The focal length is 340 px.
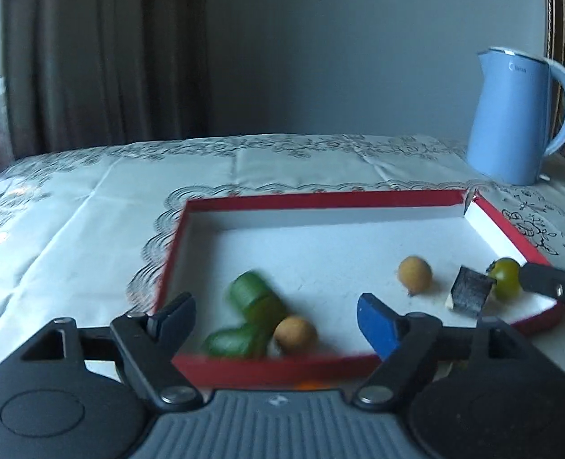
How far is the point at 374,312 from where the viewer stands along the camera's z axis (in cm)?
12.5

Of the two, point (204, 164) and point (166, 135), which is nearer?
point (204, 164)

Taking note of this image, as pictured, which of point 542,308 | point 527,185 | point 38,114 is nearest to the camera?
point 542,308

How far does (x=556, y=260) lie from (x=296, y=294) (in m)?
0.307

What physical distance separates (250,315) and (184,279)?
0.086 metres

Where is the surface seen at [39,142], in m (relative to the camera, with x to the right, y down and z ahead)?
(-0.565, -0.198, 0.611)

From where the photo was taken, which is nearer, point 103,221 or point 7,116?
point 103,221

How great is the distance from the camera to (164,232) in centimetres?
33.0

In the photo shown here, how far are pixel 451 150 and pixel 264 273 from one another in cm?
51.1

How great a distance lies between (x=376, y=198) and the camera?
13.35 inches

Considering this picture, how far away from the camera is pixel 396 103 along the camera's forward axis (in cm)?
111.0

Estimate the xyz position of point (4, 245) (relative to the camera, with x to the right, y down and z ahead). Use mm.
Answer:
(-319, 22, 289)

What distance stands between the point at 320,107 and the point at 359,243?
983 mm

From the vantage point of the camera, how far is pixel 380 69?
1.063 metres

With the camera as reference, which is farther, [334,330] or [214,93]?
[214,93]

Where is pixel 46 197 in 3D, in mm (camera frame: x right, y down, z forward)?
(-338, -42, 393)

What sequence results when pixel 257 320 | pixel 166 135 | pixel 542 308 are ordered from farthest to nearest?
pixel 166 135, pixel 542 308, pixel 257 320

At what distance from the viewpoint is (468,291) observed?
0.714 feet

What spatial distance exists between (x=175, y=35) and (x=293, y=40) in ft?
1.407

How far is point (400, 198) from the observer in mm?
342

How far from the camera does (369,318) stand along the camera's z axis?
0.128 meters

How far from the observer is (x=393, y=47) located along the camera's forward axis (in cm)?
101.3

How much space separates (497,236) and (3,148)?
89.3 centimetres
